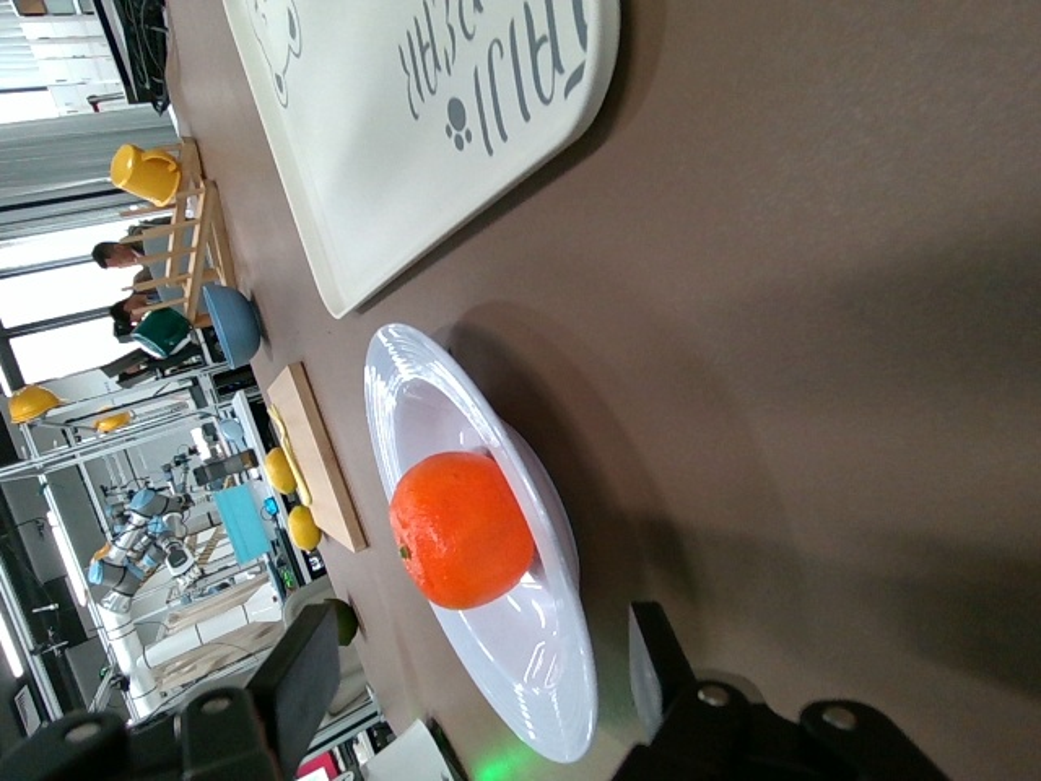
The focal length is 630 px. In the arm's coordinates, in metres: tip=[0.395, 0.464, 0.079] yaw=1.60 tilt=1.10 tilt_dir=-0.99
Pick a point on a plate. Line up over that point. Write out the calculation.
Plate: pixel (521, 653)
Where the gripper would land: (701, 509)
Gap right in the picture ≈ -0.071 m
Gap up in the picture ≈ -0.150 m
Picture right, in the arm's axes = (cos(yaw), sin(yaw)) = (cos(1.60), sin(1.60)) = (-0.029, 1.000)
Picture up, in the arm's axes = (-sin(yaw), cos(yaw)) = (-1.000, -0.029)
Move = gap right × picture right + gap up × picture up = -0.071 × (-0.029, 1.000) + (-0.150) × (-1.000, -0.029) = (0.152, -0.067) m
New position = tip + move = (0.395, 0.464) + (0.152, -0.067) = (0.547, 0.397) m
Length of the move = √(0.152² + (-0.067)²) = 0.166 m
Lined up already (within 0.02 m)? 0.166 ≥ 0.02, so no
